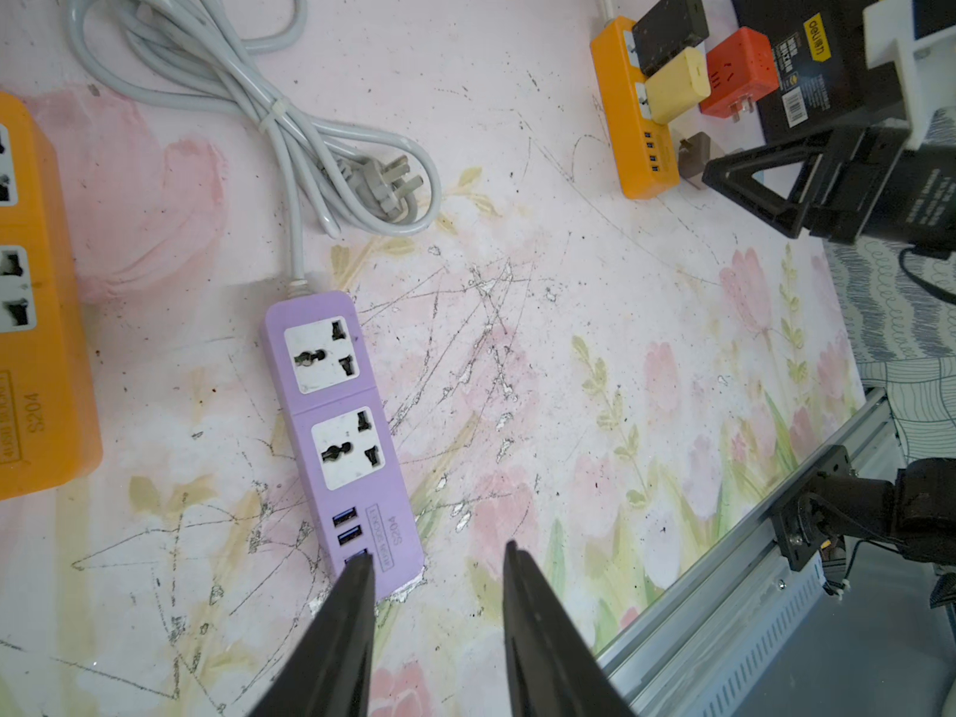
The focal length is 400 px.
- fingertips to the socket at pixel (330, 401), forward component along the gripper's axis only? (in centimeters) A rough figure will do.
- approx. 12 centimeters
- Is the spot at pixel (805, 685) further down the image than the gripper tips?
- yes
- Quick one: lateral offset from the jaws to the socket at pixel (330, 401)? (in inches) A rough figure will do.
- left by 2 inches
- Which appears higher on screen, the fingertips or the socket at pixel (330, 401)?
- the socket at pixel (330, 401)
